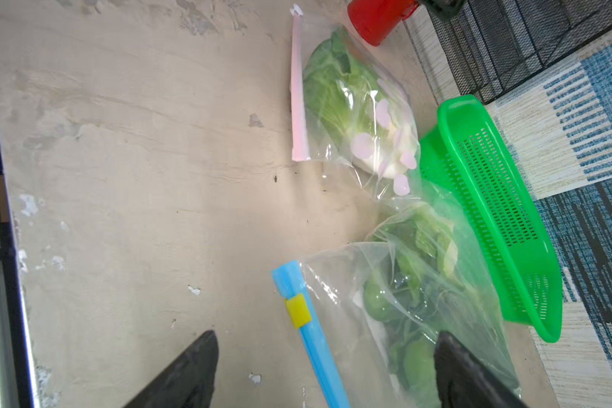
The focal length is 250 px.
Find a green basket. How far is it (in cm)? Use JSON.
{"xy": [494, 183], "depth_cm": 54.3}
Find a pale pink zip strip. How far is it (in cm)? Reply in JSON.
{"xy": [300, 141], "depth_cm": 20.2}
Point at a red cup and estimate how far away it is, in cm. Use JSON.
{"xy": [382, 5], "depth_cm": 45.0}
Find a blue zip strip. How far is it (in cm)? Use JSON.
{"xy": [288, 277], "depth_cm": 12.9}
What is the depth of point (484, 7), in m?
0.574
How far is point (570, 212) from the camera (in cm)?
52.0
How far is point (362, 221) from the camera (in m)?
0.334
